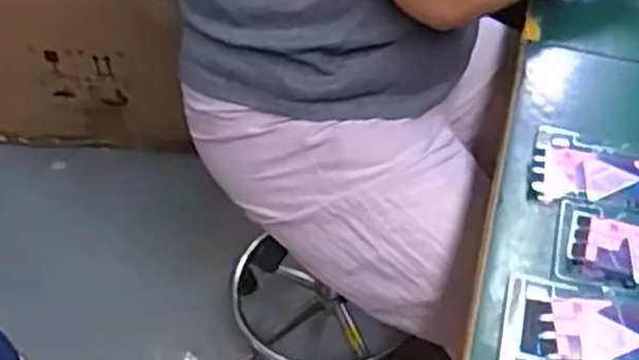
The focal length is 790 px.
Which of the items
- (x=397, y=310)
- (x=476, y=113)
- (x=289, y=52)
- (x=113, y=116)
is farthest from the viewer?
(x=113, y=116)

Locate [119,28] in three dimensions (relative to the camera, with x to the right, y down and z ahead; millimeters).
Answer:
(-339, -259, 1392)

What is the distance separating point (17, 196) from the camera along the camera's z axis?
1.582 meters

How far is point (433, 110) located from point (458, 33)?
110 mm

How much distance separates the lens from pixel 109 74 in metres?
1.494

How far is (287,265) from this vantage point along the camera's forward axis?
1.285 meters

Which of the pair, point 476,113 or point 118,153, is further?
point 118,153

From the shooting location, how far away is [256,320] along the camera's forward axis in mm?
1392

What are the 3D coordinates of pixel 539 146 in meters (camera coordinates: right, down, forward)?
(0.169, -0.026, 0.591)

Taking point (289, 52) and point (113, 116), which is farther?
point (113, 116)

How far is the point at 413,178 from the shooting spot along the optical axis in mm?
780

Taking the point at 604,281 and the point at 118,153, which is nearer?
the point at 604,281

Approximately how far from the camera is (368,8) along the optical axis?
0.731m

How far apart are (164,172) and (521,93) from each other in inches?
39.16

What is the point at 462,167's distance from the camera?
804 mm

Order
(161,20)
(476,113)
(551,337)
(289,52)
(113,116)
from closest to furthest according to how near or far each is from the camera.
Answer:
(551,337) → (289,52) → (476,113) → (161,20) → (113,116)

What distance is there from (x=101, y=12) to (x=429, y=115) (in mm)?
748

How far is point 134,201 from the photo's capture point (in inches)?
59.36

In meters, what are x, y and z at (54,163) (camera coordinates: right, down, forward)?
(-0.516, -0.033, 1.614)

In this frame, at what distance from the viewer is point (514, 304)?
0.490 meters

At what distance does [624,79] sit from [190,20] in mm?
423

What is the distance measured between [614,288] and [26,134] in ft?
4.538

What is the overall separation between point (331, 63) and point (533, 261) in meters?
0.326
